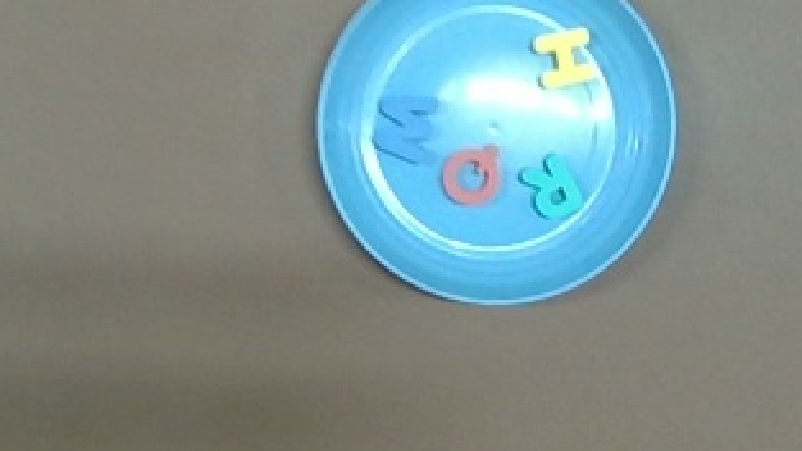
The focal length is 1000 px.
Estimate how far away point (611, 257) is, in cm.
54.6
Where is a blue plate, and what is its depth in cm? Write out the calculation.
Pixel: (495, 108)
Edges: (319, 125), (675, 125)
Apparent size = 675 - 319 = 356 px
True size ≈ 19.7 cm
Depth = focal length × true size / apparent size = 1000 × 19.7 / 356 = 55.3 cm
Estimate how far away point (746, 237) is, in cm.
57.0
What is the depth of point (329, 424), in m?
0.578
